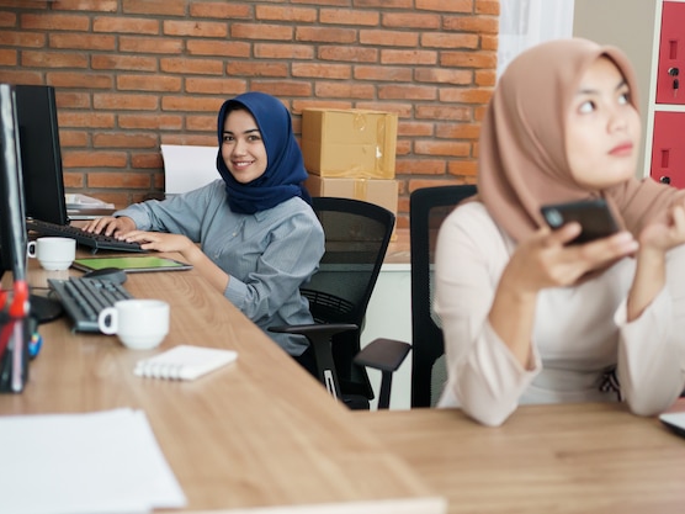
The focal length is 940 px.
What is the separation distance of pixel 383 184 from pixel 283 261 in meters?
0.98

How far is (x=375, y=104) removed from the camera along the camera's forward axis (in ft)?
12.6

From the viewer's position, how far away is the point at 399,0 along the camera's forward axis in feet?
12.4

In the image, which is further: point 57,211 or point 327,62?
point 327,62

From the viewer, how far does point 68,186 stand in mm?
3639

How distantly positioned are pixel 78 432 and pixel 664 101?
282cm

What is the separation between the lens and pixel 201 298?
184 cm

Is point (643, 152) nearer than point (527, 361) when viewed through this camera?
No

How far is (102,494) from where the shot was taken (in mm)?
840

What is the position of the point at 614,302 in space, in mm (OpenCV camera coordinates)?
(441, 74, 1532)

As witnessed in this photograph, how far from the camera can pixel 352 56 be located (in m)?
3.78

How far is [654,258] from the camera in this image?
136cm

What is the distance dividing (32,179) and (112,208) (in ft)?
3.37

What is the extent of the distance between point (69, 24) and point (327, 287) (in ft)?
5.37

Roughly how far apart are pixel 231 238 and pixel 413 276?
86 centimetres

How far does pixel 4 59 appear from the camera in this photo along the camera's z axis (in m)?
3.50

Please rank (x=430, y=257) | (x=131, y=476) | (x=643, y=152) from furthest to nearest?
(x=643, y=152) → (x=430, y=257) → (x=131, y=476)

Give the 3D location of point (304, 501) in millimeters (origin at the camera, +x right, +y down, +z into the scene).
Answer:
(-34, 223, 863)

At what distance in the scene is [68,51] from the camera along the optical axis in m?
3.55

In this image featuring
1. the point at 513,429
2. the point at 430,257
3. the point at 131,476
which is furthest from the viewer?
the point at 430,257

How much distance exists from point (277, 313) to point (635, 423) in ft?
4.51

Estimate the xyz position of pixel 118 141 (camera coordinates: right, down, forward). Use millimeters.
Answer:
(-863, -447, 3643)

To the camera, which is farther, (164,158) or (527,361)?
(164,158)
